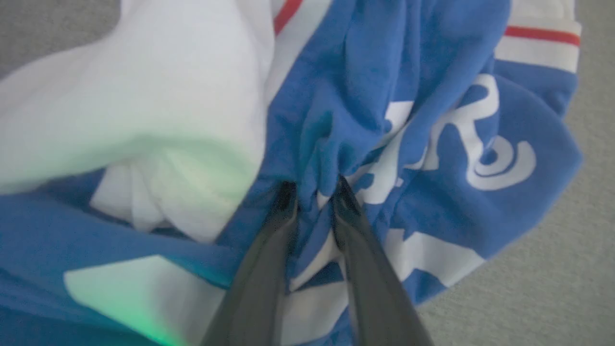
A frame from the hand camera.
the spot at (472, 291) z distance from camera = 9.6 cm
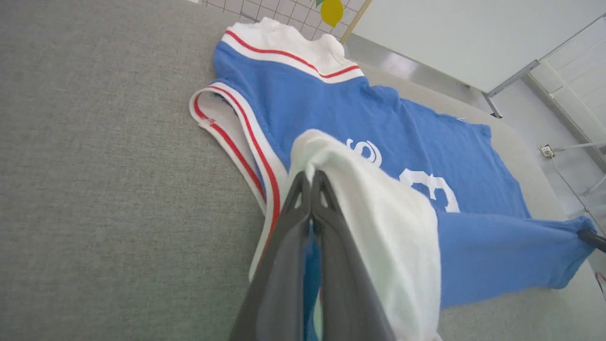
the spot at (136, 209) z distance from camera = 12.9 cm
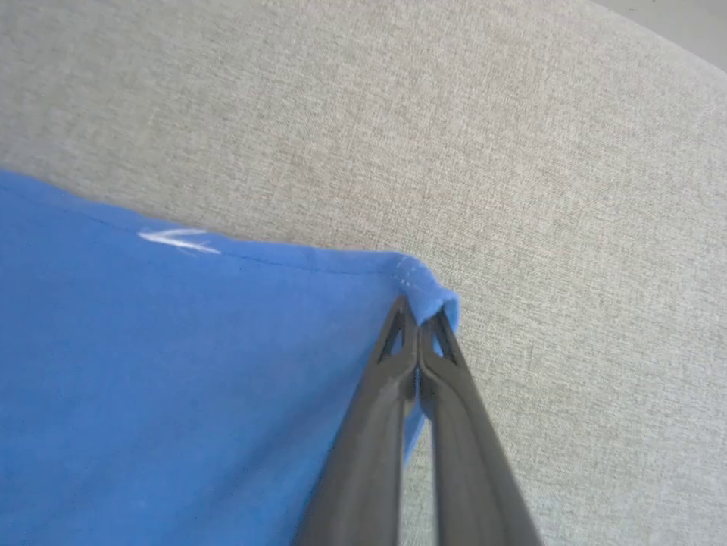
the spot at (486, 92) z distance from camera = 15.3 cm
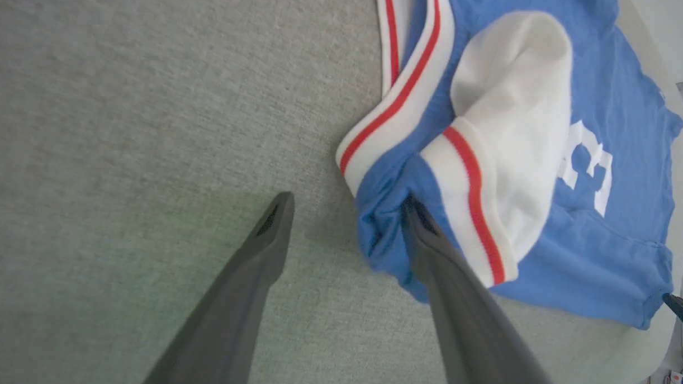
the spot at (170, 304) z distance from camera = 10.0 cm
